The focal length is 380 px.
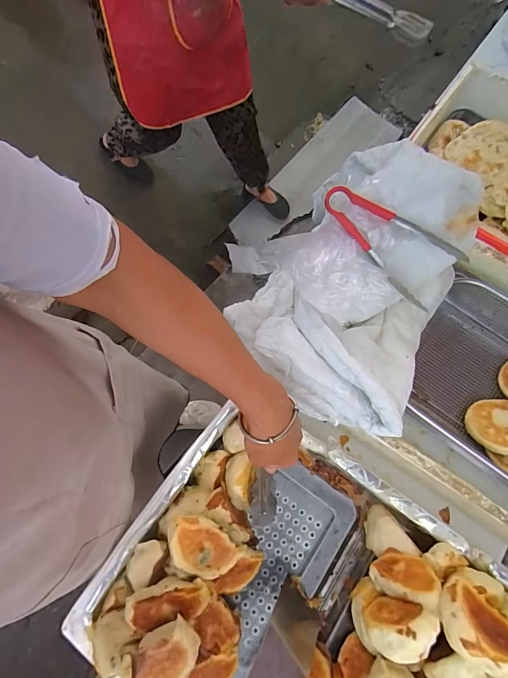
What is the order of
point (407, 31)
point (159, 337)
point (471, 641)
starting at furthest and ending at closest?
1. point (407, 31)
2. point (471, 641)
3. point (159, 337)

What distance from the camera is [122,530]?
1.724ft

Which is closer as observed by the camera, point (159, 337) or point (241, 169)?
point (159, 337)

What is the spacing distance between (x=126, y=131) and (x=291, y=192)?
2.406ft

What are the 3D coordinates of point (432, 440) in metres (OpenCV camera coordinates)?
(0.316, 0.180, 0.665)

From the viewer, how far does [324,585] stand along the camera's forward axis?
592 mm

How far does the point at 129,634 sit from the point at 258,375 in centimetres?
37.2

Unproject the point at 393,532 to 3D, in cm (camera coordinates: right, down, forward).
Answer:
(20.9, 28.9, 56.4)

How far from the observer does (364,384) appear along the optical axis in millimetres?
489

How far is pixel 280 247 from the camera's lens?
53.2 centimetres

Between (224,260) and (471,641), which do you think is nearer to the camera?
(471,641)

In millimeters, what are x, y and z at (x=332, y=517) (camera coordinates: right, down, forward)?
(127, 286, 606)

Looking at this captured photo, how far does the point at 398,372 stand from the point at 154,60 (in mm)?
937

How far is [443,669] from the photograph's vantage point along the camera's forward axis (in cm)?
47.0

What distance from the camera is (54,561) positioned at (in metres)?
0.359

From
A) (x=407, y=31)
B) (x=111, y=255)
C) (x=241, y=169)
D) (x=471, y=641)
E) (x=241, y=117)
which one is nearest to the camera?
(x=111, y=255)

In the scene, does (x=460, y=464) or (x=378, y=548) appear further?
(x=460, y=464)

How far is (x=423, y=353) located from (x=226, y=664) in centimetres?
58.2

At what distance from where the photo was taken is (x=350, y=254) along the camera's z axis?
0.572 meters

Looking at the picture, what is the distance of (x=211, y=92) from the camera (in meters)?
1.043

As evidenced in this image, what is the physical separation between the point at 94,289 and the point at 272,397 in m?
0.193

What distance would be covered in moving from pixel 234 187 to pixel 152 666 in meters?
1.569

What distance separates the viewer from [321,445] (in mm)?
610
